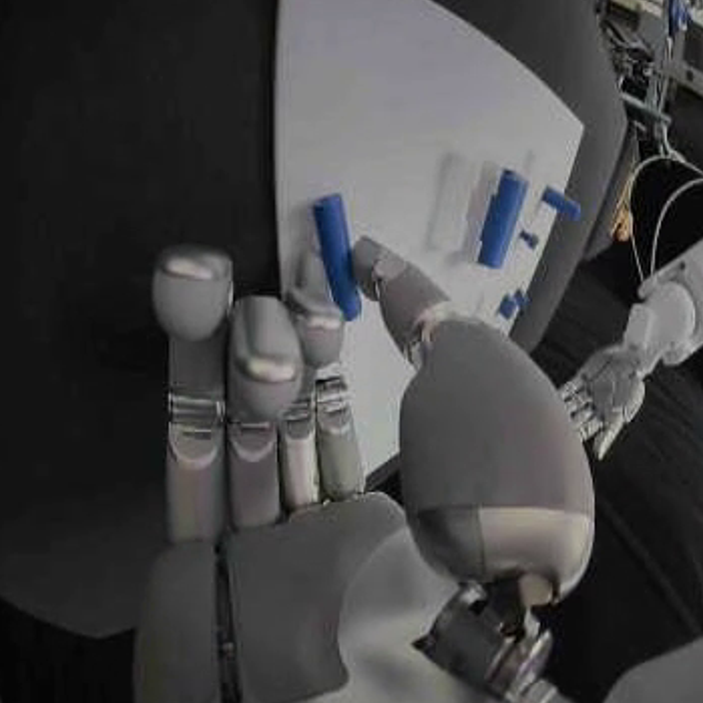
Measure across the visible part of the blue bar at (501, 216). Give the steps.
Physical size ≈ 5.9 cm
Edges: (486, 263), (515, 176)
Size in pixels = √((515 − 486)² + (263 − 176)²) = 92 px
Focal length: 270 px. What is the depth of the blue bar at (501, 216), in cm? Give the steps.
Distance = focal length × physical size ÷ size in pixels = 270 × 5.9 ÷ 92 = 17.3 cm
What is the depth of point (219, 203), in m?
0.102
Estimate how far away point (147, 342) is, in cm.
10.8
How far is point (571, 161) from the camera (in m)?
0.271
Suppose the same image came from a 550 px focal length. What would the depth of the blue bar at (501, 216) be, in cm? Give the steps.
Distance = focal length × physical size ÷ size in pixels = 550 × 5.9 ÷ 92 = 35.3 cm
